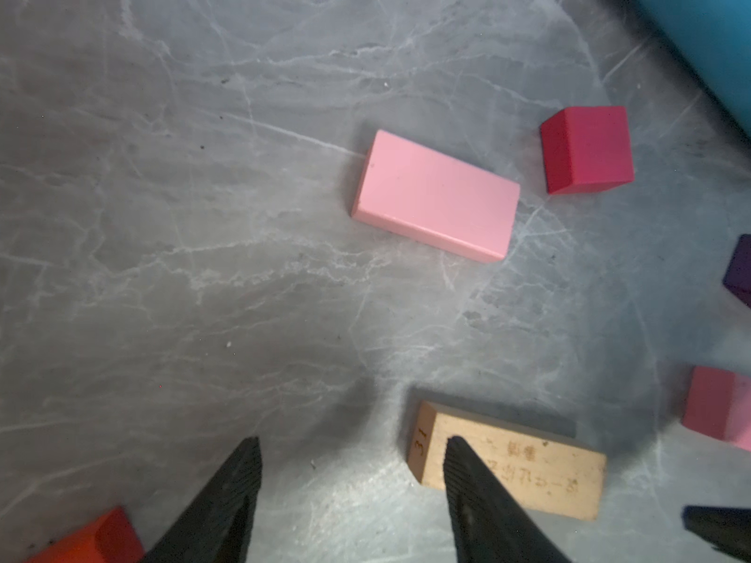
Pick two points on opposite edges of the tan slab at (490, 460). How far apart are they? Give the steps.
Actual size ≈ 7.9 cm
Endpoints: (411, 439), (602, 490)
Size in pixels = sqrt((602 - 411)^2 + (490 - 439)^2) = 198 px
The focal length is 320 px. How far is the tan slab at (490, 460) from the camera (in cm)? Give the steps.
Distance from the camera = focal length * actual size / size in pixels = 320 * 7.9 / 198 = 12.8 cm
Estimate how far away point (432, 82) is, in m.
0.135
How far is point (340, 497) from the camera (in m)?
0.120
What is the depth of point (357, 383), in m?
0.123
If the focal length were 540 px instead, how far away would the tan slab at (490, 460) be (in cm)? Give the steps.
Distance from the camera = focal length * actual size / size in pixels = 540 * 7.9 / 198 = 21.5 cm
